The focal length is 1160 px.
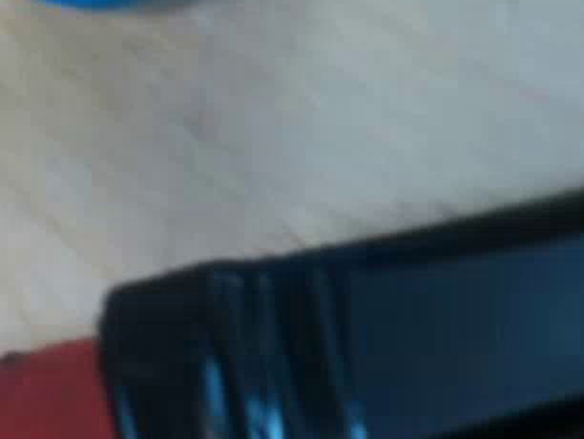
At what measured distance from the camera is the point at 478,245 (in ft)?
0.312

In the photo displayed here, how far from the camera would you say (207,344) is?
0.350 ft

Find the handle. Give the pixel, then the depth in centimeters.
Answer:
(520, 333), 9.2 centimeters

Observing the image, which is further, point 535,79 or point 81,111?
point 81,111

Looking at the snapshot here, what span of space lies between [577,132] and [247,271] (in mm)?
37

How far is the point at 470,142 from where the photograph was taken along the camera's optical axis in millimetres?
123

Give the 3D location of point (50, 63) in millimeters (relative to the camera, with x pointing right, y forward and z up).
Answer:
(-31, 158, 20)

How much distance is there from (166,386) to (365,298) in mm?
22

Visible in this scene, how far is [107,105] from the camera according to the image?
0.152m

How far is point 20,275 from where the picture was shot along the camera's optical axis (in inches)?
6.35

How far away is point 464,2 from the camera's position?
0.406ft

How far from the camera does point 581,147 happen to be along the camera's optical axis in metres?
0.116

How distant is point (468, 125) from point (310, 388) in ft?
0.122

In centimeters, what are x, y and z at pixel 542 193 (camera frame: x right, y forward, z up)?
(2.6, 11.8, 0.3)

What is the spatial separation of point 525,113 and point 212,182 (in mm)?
41

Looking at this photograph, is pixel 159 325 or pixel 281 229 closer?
pixel 159 325

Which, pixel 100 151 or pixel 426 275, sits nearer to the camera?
pixel 426 275

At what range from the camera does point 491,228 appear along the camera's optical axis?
3.81 inches
